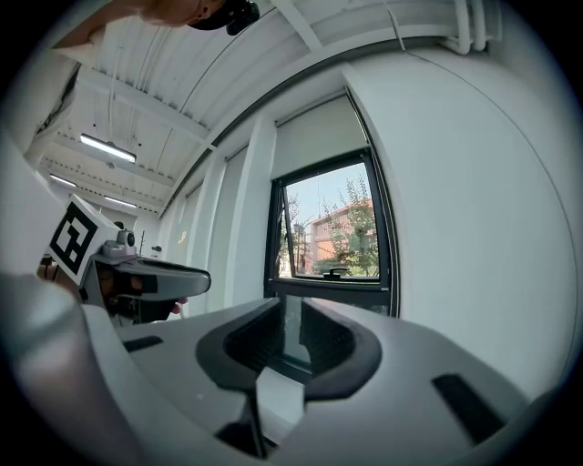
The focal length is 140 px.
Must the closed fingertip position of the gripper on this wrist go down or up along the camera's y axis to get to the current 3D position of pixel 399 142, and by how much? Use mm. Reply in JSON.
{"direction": "up", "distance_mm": 370}

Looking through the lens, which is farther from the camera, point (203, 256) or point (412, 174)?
point (203, 256)

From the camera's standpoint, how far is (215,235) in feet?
4.508

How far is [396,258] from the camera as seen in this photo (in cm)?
48.5

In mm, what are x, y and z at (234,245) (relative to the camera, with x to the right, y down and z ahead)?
(-318, 83, 742)

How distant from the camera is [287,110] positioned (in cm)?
106.4

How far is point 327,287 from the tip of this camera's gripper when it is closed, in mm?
640

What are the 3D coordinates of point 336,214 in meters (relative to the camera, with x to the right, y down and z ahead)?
(0.311, -0.112, 0.905)

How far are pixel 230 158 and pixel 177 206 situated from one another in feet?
6.460

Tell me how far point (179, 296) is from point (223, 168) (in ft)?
6.469

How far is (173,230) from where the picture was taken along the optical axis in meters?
2.462

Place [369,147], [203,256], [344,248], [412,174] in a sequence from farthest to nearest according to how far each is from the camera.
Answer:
[203,256] > [344,248] > [369,147] > [412,174]

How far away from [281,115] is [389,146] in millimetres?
1188

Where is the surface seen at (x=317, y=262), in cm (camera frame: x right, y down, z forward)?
(19.0, 22.9, 96.1)

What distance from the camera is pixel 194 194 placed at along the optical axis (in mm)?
2322

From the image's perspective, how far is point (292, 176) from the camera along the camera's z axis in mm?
979

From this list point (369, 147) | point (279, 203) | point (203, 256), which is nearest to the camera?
point (369, 147)

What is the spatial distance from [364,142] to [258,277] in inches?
40.97

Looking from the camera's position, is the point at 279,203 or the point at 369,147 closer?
the point at 369,147

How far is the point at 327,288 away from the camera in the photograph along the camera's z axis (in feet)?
2.200

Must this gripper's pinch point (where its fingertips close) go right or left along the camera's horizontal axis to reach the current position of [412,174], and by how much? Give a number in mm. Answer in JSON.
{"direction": "right", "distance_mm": 386}

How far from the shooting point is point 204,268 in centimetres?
133.1

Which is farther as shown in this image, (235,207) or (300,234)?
(300,234)

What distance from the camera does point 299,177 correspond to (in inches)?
38.30

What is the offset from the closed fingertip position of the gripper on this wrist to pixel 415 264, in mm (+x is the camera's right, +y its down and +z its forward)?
(339, 37, 180)

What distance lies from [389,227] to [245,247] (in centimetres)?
75.0

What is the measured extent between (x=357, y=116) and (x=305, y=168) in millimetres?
526
